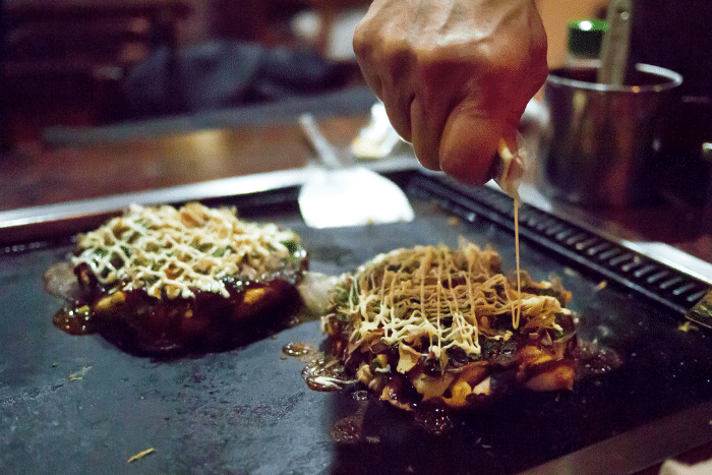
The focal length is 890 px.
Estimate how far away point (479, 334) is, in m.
0.52
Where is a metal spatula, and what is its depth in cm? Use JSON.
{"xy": [347, 190], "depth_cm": 76.4}
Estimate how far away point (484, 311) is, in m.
0.53
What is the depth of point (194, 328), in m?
0.58
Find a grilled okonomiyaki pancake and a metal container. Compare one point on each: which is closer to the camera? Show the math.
Grilled okonomiyaki pancake: at (180, 277), depth: about 58.3 cm
Metal container: at (604, 135), depth: about 70.5 cm
Comparison: 58.3 < 70.5
Closer: grilled okonomiyaki pancake
